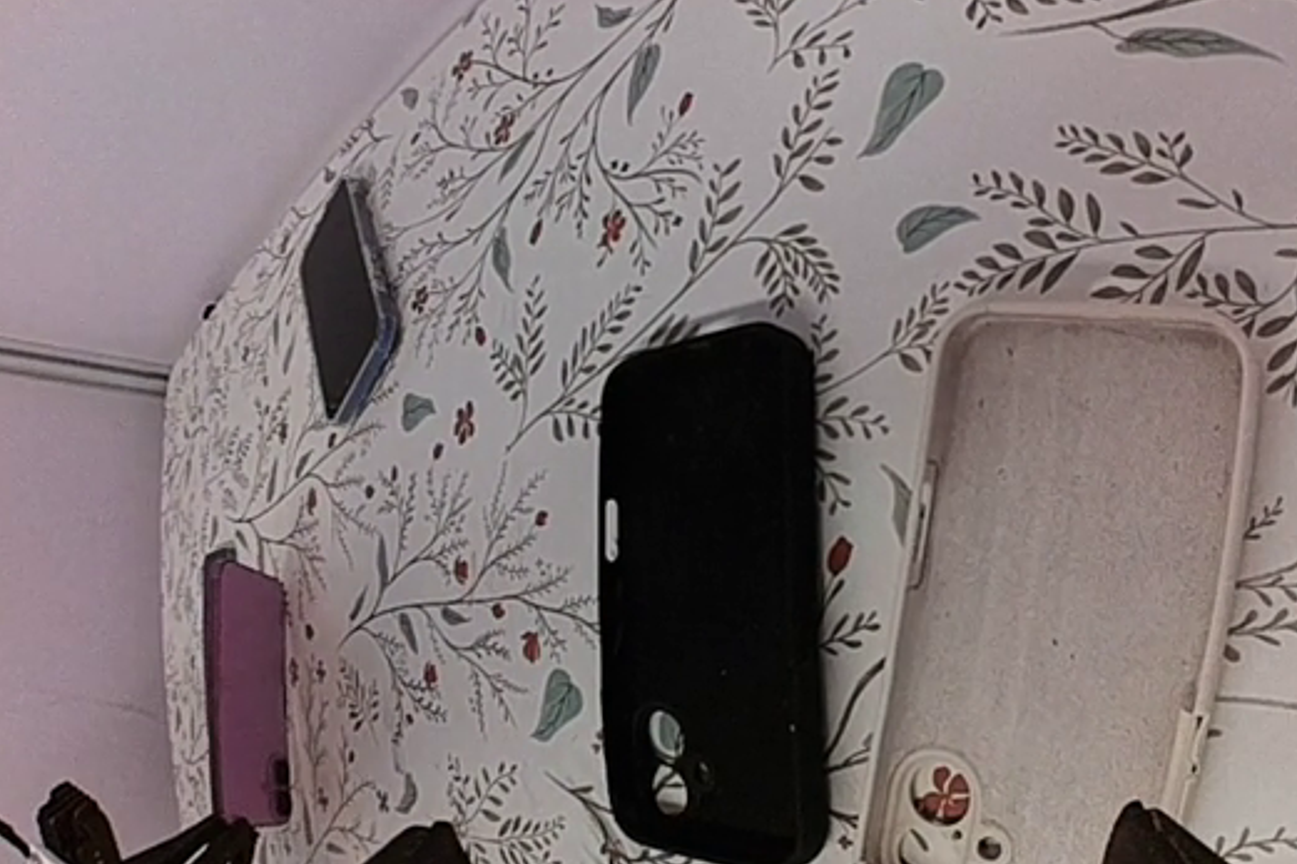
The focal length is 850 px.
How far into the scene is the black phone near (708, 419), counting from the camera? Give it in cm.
The camera sees the black phone near (708, 419) at a depth of 24.5 cm.

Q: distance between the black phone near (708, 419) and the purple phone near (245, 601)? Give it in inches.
The estimated distance from the purple phone near (245, 601) to the black phone near (708, 419) is 14.0 in.

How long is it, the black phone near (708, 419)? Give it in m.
The length of the black phone near (708, 419) is about 0.152 m.

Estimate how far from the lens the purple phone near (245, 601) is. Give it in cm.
Measured from the camera, the purple phone near (245, 601) is 42.6 cm away.

